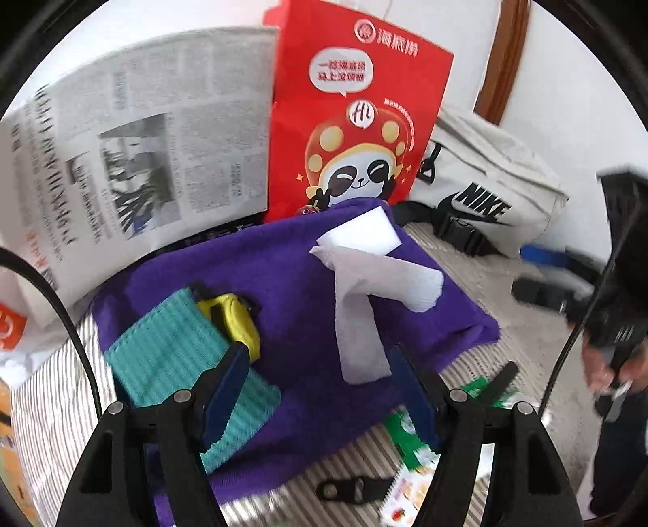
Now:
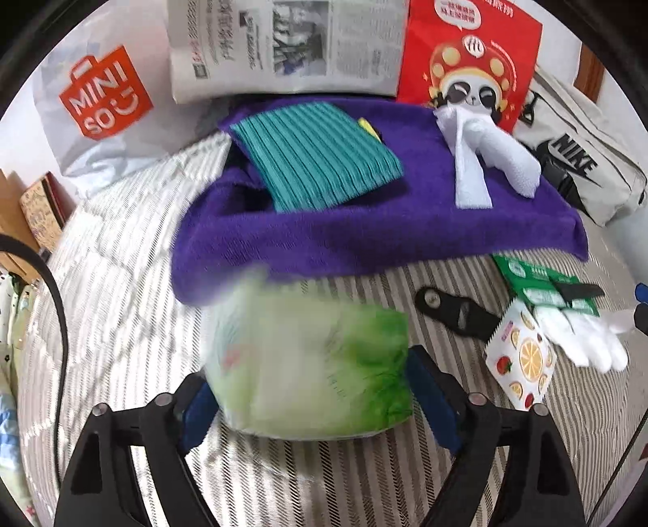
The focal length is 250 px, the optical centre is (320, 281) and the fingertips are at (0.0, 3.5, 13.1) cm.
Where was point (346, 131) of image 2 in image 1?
[210, 363]
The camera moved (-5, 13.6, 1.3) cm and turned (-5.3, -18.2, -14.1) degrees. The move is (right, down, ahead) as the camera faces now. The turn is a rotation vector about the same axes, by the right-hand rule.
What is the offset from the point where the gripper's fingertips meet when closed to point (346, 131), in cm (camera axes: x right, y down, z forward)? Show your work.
Same point in image 1: (210, 363)
Lens distortion: too large to triangulate
Depth ≈ 15.6 cm
Right of the camera ≈ 1.9 cm
Down from the camera ≈ -10.9 cm
From the fingertips = (right, down, depth) - fingertips = (1.9, -10.9, 15.6) - (0.0, 3.5, 13.1) = (1.9, -14.4, 2.5) cm
Between the fingers? no
